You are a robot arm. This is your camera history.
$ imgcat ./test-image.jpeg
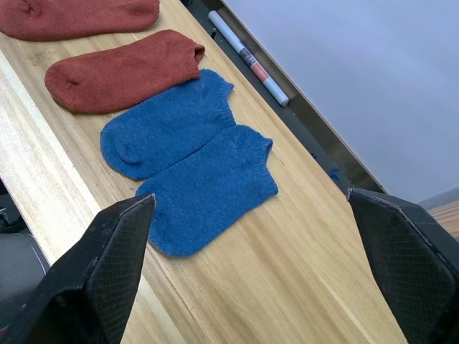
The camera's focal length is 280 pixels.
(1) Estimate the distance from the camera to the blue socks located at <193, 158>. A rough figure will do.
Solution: 31 centimeters
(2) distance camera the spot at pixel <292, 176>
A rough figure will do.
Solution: 36 centimeters
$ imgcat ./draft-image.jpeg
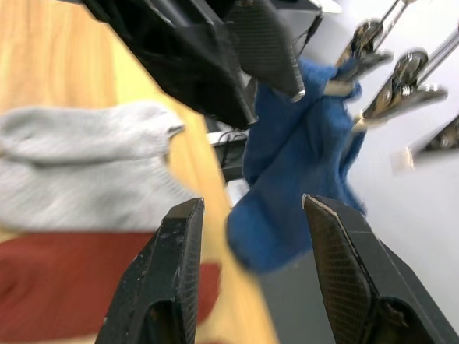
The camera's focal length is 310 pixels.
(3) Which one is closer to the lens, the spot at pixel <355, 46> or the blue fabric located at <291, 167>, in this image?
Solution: the spot at pixel <355, 46>
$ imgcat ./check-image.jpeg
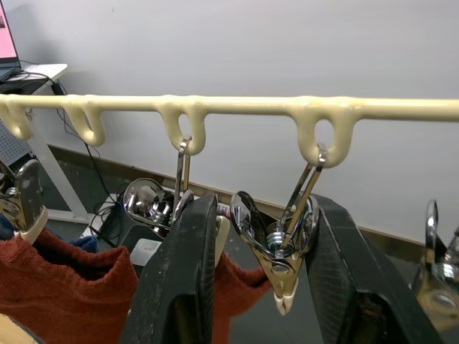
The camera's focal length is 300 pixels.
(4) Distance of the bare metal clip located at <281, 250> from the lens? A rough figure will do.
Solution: 9 centimeters
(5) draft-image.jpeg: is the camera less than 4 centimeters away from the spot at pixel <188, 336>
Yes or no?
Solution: no
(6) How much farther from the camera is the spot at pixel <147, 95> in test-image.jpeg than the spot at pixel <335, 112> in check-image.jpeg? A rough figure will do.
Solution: 26 centimeters
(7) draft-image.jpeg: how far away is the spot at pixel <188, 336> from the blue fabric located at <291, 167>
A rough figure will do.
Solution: 20 centimeters
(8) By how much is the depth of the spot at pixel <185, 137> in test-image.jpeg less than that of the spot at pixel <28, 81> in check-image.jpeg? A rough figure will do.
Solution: 57 centimeters
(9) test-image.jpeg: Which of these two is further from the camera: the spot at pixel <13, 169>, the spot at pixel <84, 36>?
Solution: the spot at pixel <84, 36>
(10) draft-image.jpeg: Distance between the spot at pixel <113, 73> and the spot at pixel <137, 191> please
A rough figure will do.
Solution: 21 centimeters
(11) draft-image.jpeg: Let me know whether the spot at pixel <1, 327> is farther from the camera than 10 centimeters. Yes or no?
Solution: yes
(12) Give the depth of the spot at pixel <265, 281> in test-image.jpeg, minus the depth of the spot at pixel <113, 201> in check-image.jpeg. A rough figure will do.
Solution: -88 centimeters
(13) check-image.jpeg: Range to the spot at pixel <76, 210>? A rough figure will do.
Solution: 109 centimeters
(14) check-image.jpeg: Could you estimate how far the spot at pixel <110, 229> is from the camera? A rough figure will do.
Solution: 110 centimeters
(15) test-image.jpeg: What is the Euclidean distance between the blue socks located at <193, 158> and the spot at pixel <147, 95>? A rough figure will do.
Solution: 10 centimeters
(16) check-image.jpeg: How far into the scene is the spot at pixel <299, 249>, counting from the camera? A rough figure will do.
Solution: 9 centimeters
